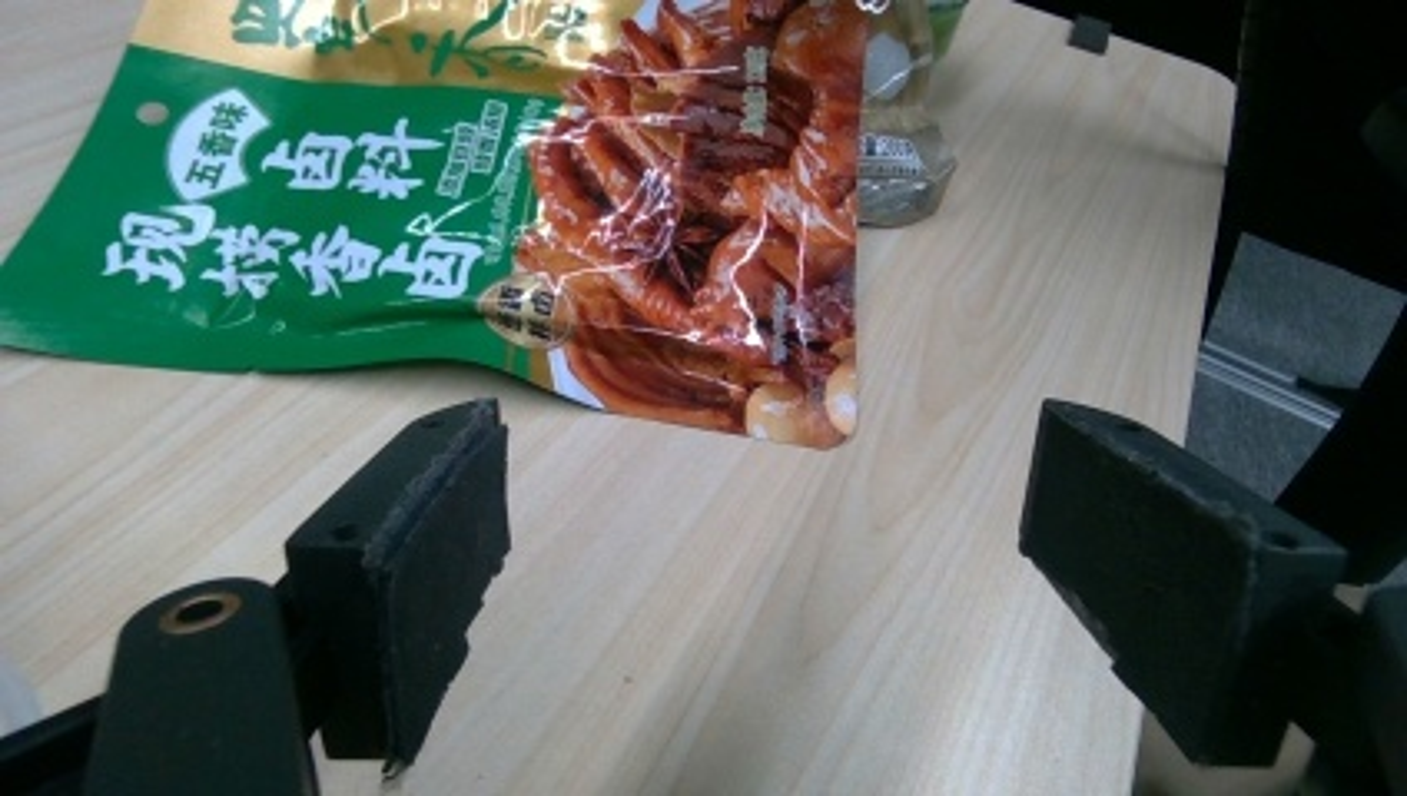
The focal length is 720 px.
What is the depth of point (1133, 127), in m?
0.344
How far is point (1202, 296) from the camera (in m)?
0.261
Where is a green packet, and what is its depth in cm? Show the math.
Location: (525, 187)
Edges: (46, 203), (856, 224)
Size in the image = sqrt((856 - 46)^2 + (224 - 203)^2) = 810 px
Physical size ≈ 23.2 cm
Distance = focal length * physical size / size in the image = 720 * 23.2 / 810 = 20.6 cm
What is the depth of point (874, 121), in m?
0.256
